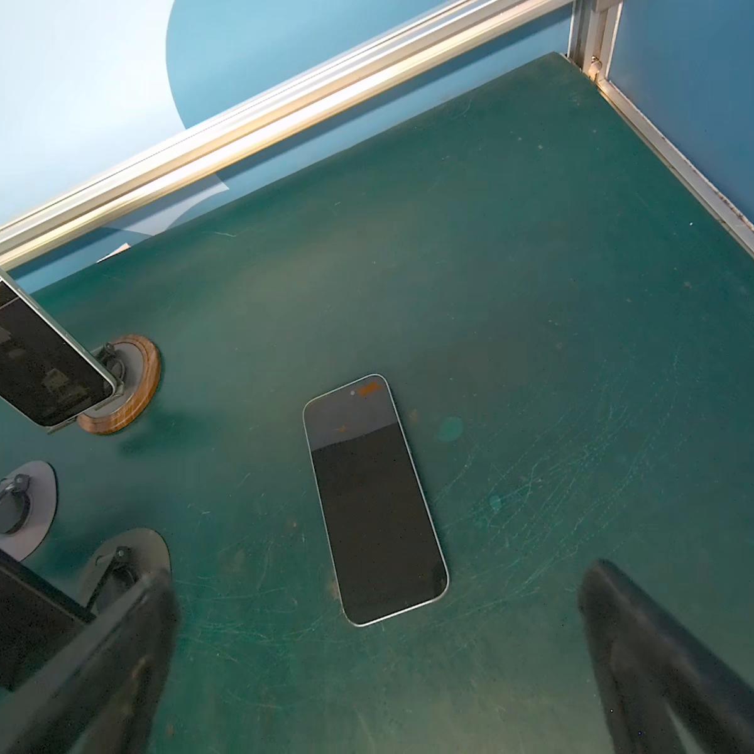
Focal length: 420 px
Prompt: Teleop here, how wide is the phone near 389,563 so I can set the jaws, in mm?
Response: I'd put it at 71 millimetres.

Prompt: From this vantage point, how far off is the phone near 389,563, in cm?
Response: Roughly 27.1 centimetres.

